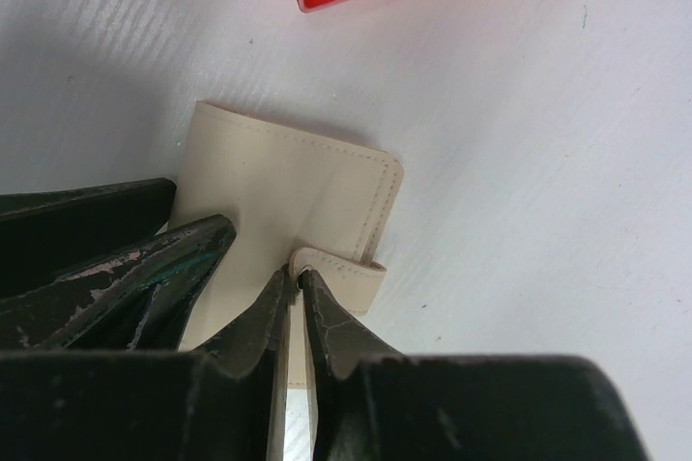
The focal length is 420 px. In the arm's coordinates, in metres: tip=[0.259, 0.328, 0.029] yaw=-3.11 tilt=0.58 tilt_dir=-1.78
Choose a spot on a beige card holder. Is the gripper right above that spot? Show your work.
Beige card holder: at (302, 186)
Going straight down, the gripper lands at: (288, 256)
Error right in the image ~ 0.005 m
Error up in the image ~ 0.031 m
Image right, in the arm's axes = (cos(yaw), sin(yaw)) = (cos(-3.11), sin(-3.11)) = (-1.000, -0.032)
Image up, in the arm's axes = (-sin(yaw), cos(yaw)) = (0.032, -1.000)
Move = error right * image right + error up * image up = 0.005 * (-1.000, -0.032) + 0.031 * (0.032, -1.000) = (-0.004, -0.031) m
Goal = tip + move = (0.259, 0.328) + (-0.004, -0.031) = (0.255, 0.297) m
Distance to move = sqrt((-0.004)**2 + (-0.031)**2) = 0.031 m
Lined up (within 0.02 m)? 0.031 >= 0.02, so no
